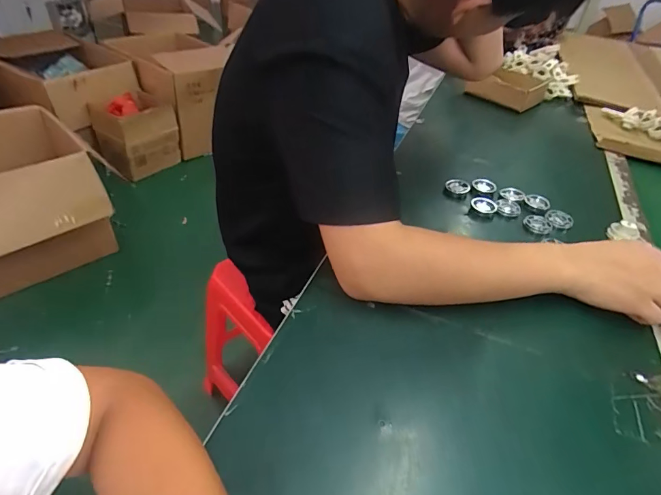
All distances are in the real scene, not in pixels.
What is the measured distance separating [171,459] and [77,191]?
1.295 metres

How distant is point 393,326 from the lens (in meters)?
0.455

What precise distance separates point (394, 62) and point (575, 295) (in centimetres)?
33.9

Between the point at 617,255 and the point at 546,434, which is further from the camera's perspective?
the point at 617,255

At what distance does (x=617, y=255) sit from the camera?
45.6 centimetres

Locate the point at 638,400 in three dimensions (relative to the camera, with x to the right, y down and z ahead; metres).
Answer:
(0.311, 0.156, 0.397)

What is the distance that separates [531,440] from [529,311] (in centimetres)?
15.0

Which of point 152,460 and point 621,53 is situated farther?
point 621,53

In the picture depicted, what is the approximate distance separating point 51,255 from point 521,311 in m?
1.477

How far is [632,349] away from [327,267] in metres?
0.357

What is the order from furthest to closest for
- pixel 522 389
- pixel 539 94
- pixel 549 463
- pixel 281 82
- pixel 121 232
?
pixel 121 232, pixel 539 94, pixel 281 82, pixel 522 389, pixel 549 463

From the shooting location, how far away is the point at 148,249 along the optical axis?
69.20 inches

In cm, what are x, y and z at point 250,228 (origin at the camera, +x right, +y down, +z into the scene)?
(-13.2, -3.0, 68.4)

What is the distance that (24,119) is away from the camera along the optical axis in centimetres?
148.4

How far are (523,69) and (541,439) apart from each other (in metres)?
1.161

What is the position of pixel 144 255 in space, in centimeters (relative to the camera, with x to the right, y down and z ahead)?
(-76.7, 3.6, 170.5)

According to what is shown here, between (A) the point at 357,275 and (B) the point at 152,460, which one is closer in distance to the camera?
(B) the point at 152,460

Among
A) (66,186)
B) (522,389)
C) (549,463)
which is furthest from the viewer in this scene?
(66,186)

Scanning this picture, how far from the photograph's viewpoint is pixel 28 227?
131.1 centimetres

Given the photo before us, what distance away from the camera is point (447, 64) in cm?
76.9

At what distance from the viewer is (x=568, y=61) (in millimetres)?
1340

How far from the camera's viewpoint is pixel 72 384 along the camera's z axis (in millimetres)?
289

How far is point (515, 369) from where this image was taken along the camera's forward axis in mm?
417
